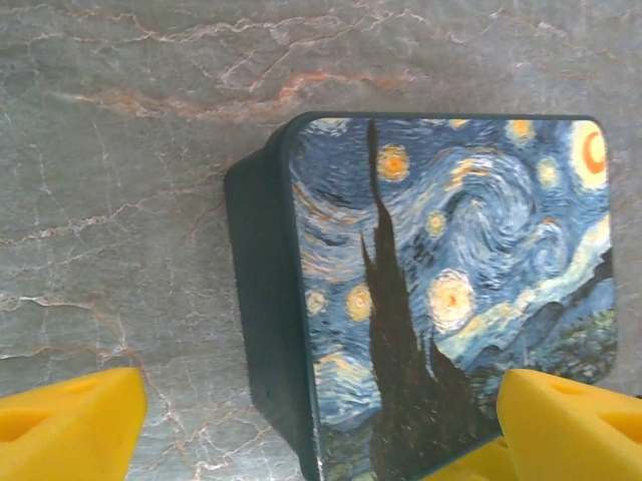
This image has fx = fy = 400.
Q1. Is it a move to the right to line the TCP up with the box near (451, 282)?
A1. Yes

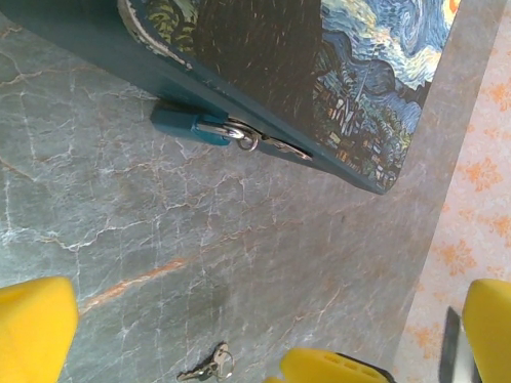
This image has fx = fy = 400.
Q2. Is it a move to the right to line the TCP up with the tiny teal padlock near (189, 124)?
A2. No

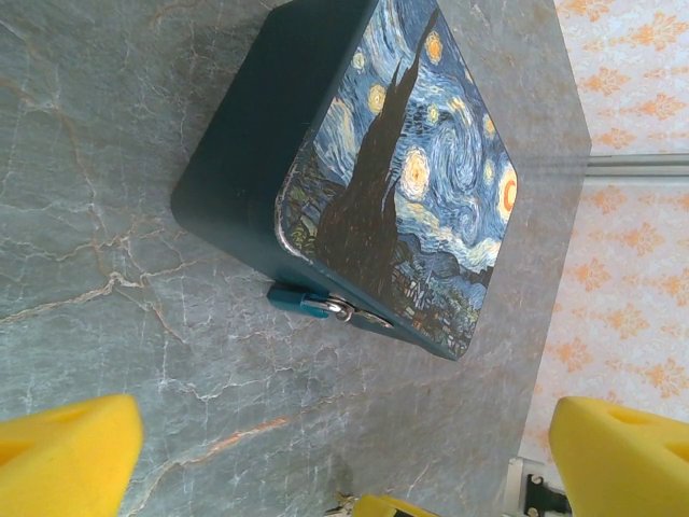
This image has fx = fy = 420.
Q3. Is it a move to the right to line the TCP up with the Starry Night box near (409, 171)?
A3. Yes

